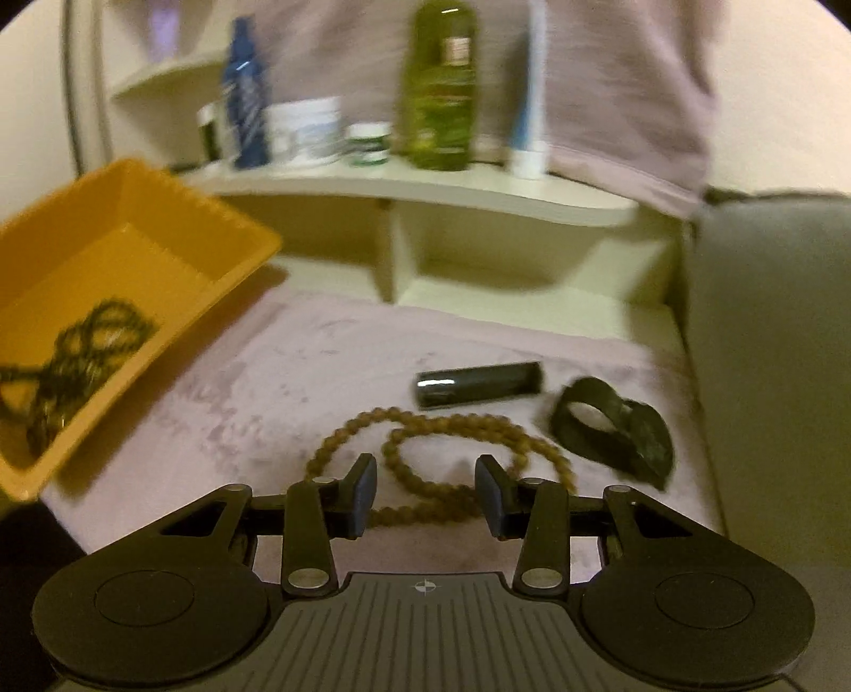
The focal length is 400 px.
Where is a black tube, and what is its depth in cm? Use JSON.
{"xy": [479, 385], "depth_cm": 21.9}
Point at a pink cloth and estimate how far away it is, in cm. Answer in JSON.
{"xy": [256, 384], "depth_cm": 23.1}
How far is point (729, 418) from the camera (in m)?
0.167
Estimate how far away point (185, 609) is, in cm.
4.3
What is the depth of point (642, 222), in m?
0.282
